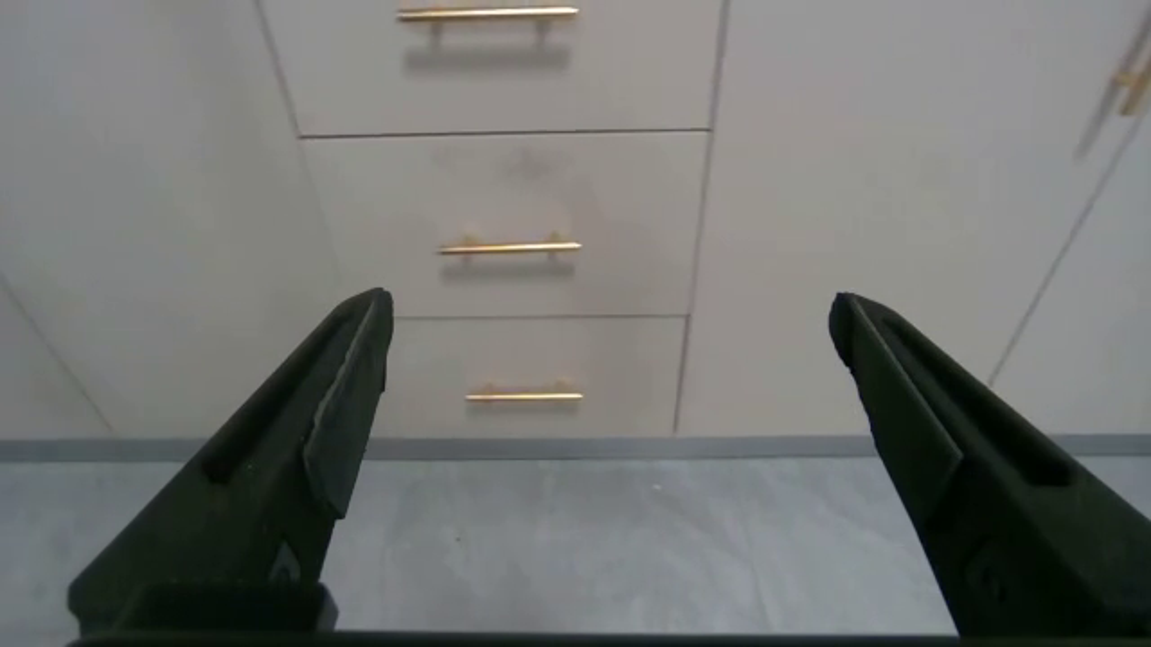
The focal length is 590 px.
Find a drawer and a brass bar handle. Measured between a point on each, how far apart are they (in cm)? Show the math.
Drawer: at (605, 70), depth ≈ 52.1 cm
Brass bar handle: at (1137, 81), depth ≈ 50.8 cm
Offset in the image plane ≈ 46.4 cm
Depth offset = 52.1 - 50.8 = 1.3 cm
Total distance = sqrt(offset in the image plane^2 + depth offset^2) = sqrt(46.4^2 + 1.3^2) = 46.4 cm
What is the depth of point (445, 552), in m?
0.755
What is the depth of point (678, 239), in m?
0.630
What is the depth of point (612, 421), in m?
0.840
